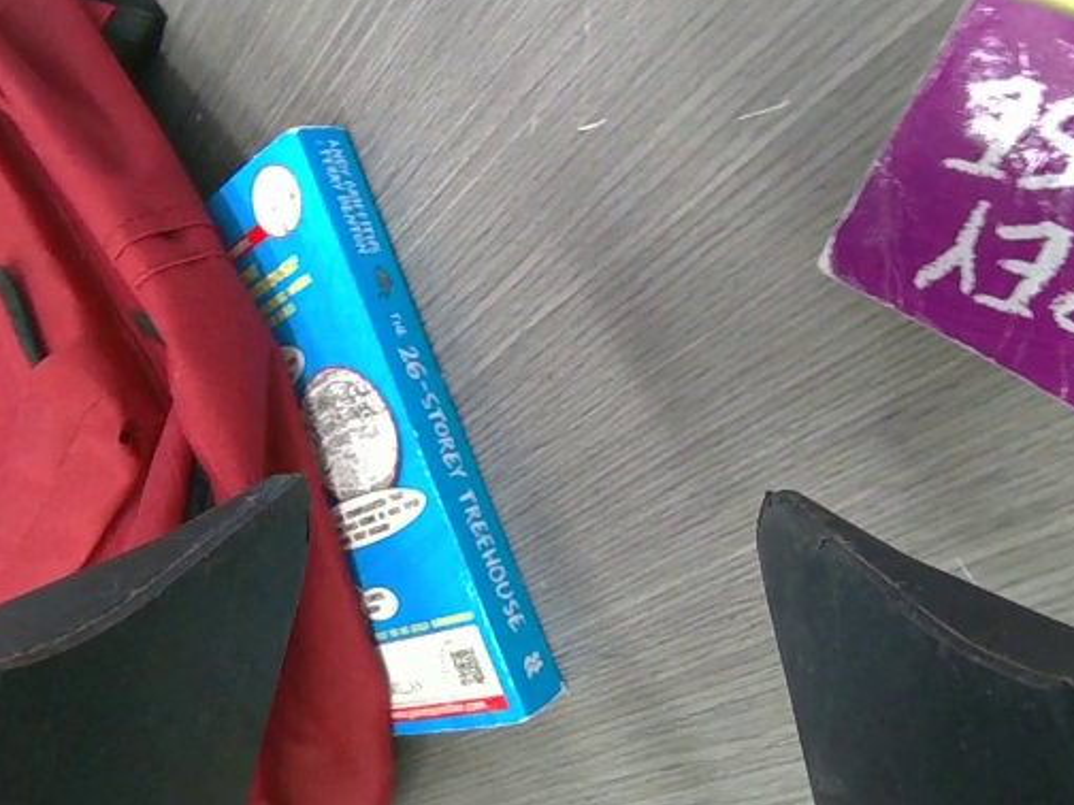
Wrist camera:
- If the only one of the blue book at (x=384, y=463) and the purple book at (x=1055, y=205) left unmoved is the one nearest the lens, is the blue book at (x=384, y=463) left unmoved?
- no
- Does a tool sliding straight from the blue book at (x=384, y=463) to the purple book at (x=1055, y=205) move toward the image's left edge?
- no
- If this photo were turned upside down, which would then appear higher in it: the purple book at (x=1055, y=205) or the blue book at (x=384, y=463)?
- the blue book
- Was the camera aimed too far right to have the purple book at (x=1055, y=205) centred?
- no
